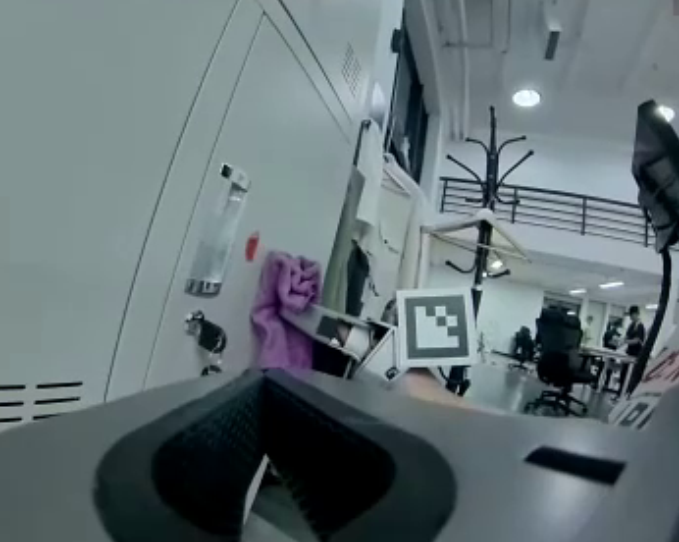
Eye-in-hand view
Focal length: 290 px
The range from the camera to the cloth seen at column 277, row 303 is 31.5 centimeters.
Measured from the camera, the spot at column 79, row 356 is 13.2 centimeters away.
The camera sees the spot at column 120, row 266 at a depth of 14.7 centimeters.
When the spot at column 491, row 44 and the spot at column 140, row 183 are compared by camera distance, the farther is the spot at column 491, row 44.
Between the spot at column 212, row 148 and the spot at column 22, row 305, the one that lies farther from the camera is the spot at column 212, row 148.
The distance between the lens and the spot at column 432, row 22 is 346.0 centimeters.
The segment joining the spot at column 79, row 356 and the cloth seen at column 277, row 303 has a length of 20.2 centimeters.
